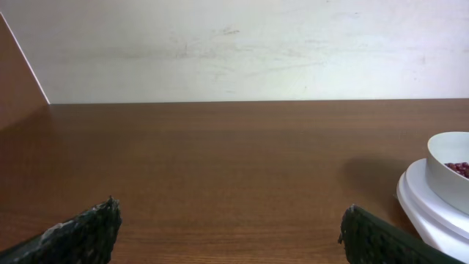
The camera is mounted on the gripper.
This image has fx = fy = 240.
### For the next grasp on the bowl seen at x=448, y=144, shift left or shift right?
Right.

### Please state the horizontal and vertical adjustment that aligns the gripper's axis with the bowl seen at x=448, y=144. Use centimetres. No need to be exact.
Right: 27 centimetres, down: 7 centimetres.

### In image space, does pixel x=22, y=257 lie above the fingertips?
No.

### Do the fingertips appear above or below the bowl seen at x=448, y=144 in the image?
Below.

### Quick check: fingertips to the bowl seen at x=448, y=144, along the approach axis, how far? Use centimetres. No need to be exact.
Roughly 19 centimetres.

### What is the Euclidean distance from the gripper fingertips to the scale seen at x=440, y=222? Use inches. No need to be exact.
Roughly 11 inches.

